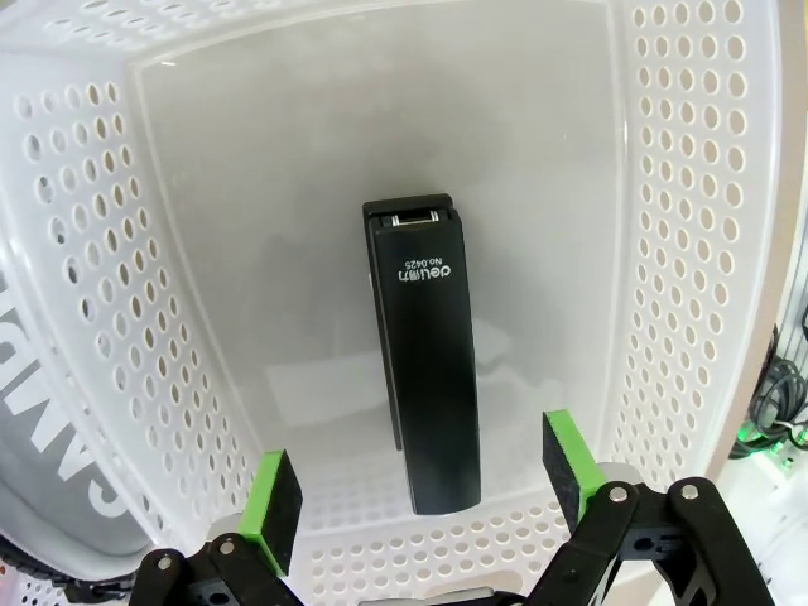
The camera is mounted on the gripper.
> In this photo, with respect to the pouch, does the black stapler appear left or right?
right
> Is the black stapler under 14mm across? Reply YES or NO.
NO
